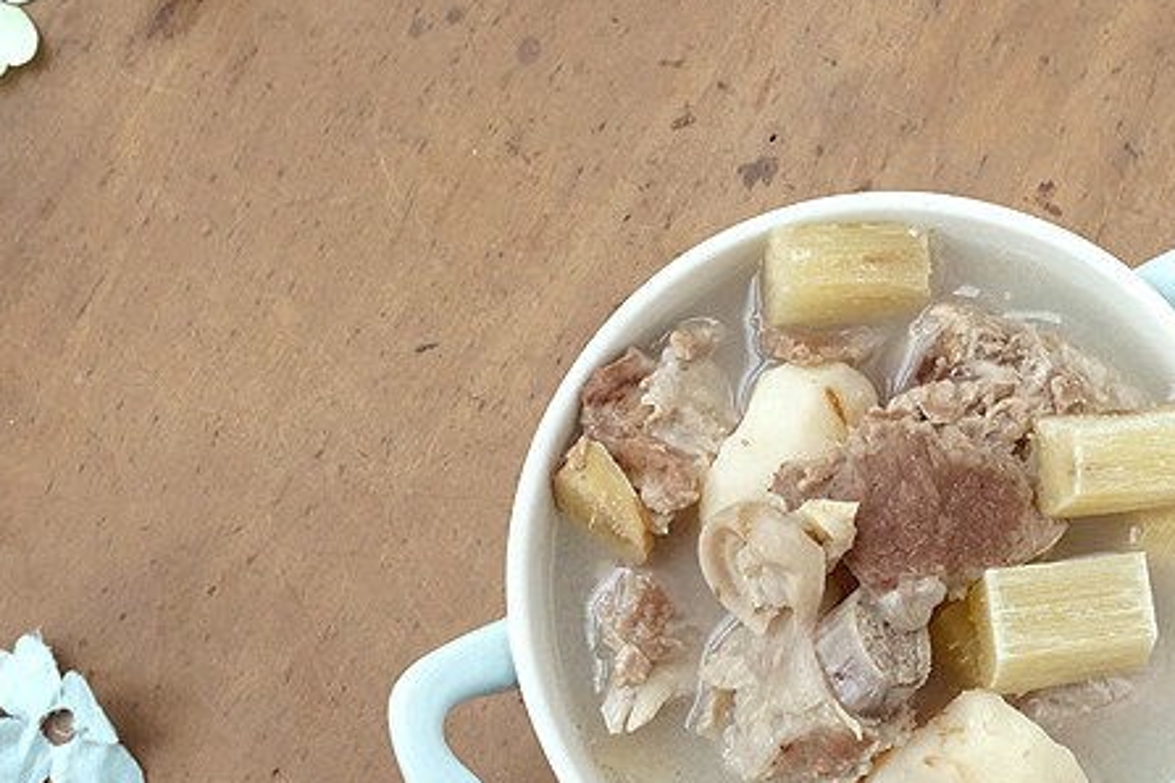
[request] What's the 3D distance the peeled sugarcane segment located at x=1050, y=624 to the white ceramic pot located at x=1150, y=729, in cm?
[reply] approx 3.5 cm
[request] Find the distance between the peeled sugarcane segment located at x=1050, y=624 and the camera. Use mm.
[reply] The peeled sugarcane segment located at x=1050, y=624 sits about 569 mm away.
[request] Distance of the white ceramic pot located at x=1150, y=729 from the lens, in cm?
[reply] Roughly 58.7 cm from the viewpoint.
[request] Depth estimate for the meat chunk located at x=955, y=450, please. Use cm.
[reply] Depth: 57.1 cm.
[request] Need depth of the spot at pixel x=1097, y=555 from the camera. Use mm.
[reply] 579 mm or so.
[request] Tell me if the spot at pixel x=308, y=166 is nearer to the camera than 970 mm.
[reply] yes
